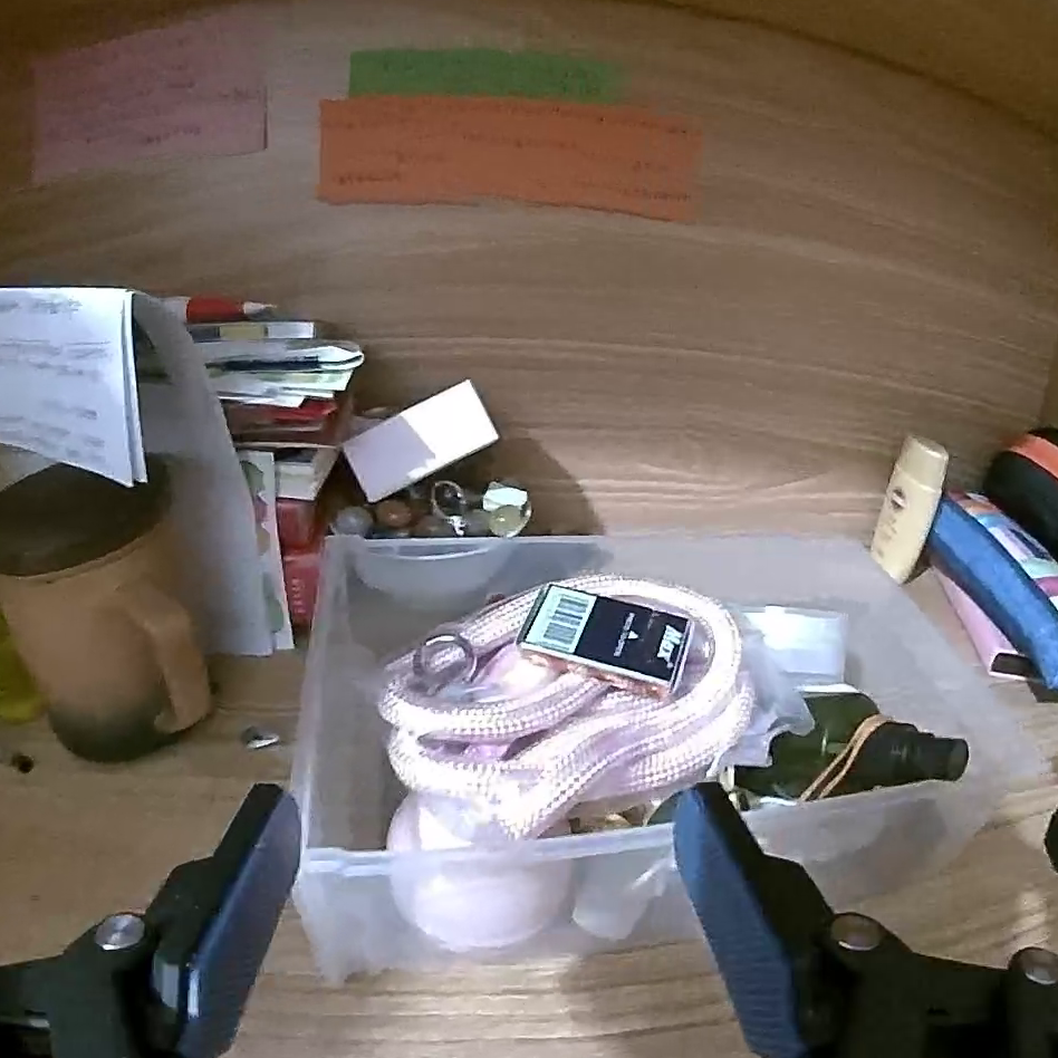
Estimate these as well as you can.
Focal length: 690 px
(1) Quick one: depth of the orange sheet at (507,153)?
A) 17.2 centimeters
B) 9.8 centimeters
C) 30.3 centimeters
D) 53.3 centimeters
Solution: C
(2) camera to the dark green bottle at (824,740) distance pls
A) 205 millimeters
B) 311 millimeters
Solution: A
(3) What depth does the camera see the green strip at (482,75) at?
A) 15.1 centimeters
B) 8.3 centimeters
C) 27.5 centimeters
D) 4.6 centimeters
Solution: C
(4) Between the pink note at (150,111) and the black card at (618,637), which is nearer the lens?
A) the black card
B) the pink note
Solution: A
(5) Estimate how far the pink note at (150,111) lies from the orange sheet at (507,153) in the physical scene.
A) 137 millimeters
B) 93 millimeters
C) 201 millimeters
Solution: C
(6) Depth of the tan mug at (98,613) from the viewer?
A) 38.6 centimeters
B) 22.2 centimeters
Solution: B
